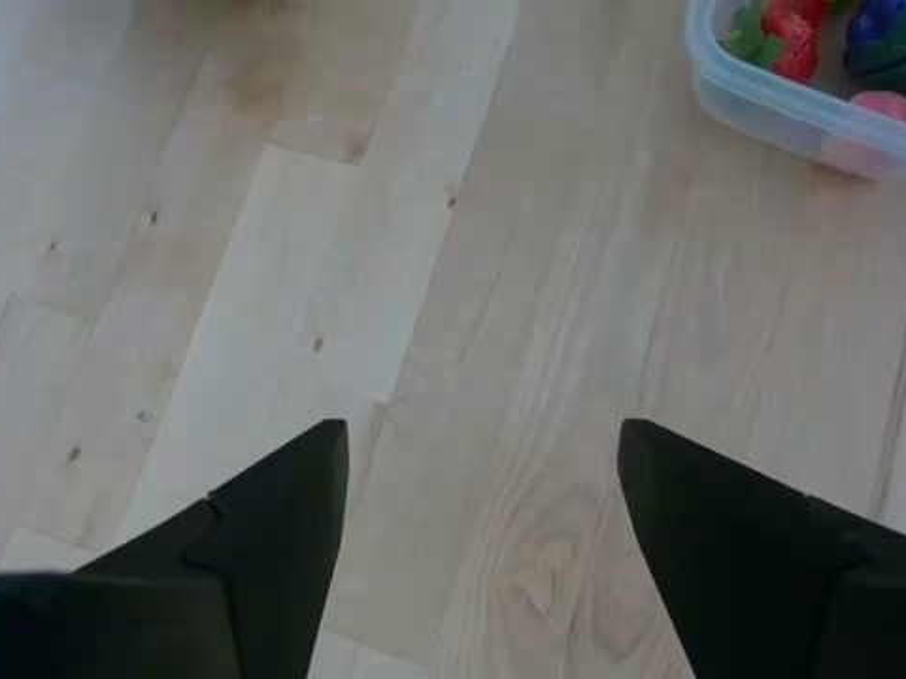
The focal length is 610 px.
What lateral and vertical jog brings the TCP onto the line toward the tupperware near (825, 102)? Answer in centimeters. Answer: Right: 12.4 centimeters, then up: 6.3 centimeters.
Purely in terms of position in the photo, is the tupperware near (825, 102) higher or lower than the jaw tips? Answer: Higher.
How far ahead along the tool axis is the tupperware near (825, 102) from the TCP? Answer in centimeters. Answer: 12.8 centimeters.
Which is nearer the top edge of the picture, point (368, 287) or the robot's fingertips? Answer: Point (368, 287).
